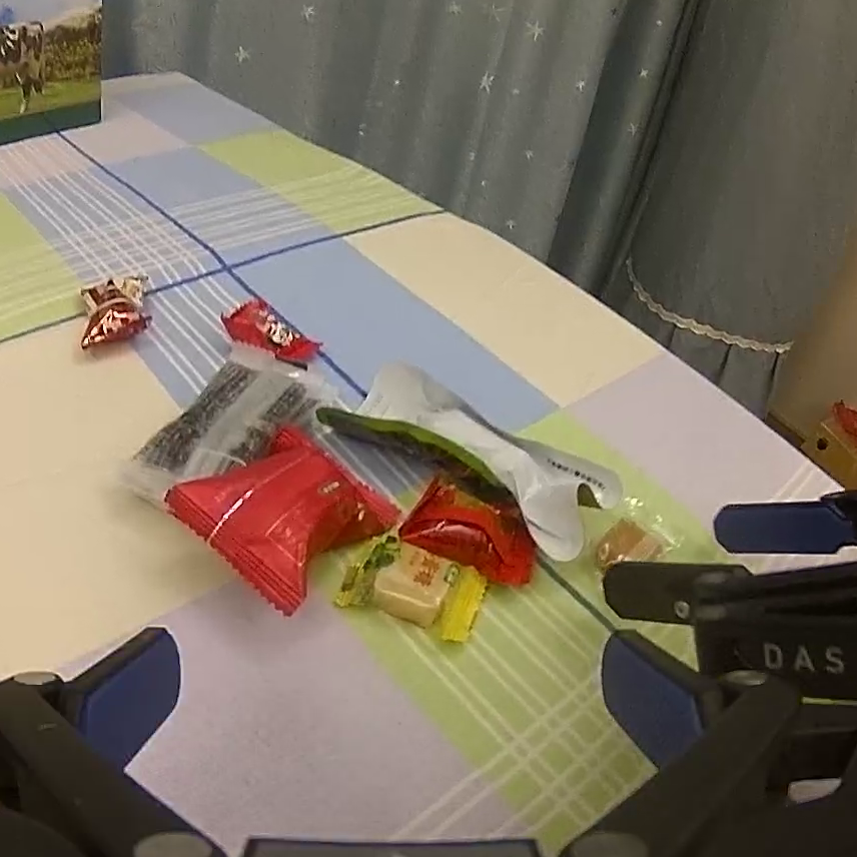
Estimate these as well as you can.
**Question:** What's the end-to-end length of the smaller red packet at (460,526)? In centimetres, please.
**Answer:** 4.5

**Question:** Could you tell me the width of the smaller red packet at (460,526)? In centimetres, please.
**Answer:** 2.6

